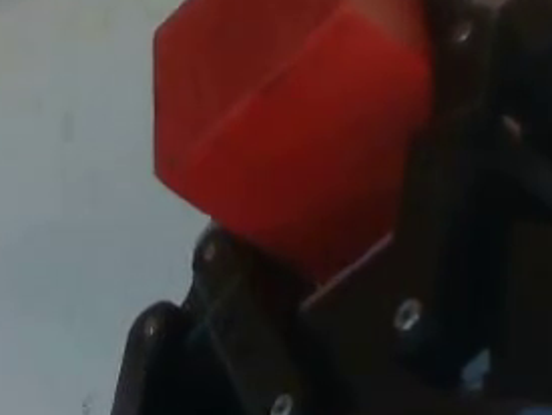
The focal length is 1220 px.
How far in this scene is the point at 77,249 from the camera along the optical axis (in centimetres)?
51.8

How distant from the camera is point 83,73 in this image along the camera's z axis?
1.500ft

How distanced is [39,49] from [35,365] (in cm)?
18.1

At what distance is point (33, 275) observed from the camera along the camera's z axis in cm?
52.9

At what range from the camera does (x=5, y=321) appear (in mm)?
548

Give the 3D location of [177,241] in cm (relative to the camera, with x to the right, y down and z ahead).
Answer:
(-4.2, 1.4, 51.6)

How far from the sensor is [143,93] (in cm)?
46.4

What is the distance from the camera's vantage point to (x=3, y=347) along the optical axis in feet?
1.836

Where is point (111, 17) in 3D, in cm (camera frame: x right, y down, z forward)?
(-6.0, -6.9, 44.1)

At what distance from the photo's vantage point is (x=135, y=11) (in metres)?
0.440

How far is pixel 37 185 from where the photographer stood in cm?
49.4

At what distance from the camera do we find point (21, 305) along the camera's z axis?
0.541m

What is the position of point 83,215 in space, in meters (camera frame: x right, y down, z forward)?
(-0.080, 0.003, 0.505)
